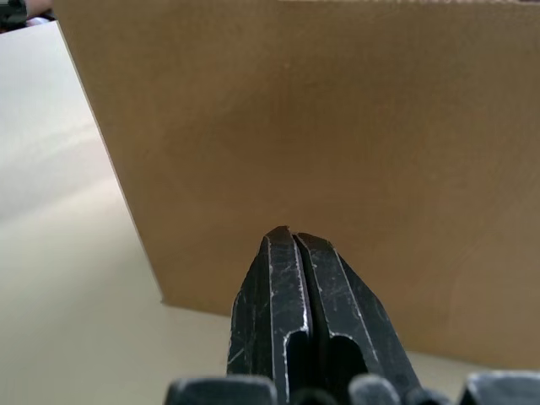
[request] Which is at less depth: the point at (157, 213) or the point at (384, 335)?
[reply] the point at (384, 335)
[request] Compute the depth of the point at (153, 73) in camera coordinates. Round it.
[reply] approximately 9 centimeters
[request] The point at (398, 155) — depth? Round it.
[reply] approximately 9 centimeters
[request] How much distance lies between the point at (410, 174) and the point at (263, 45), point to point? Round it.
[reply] approximately 5 centimeters
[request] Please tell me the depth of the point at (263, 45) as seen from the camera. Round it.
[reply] approximately 8 centimeters
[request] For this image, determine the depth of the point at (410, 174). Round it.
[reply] approximately 9 centimeters
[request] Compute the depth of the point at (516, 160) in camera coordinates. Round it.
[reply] approximately 8 centimeters
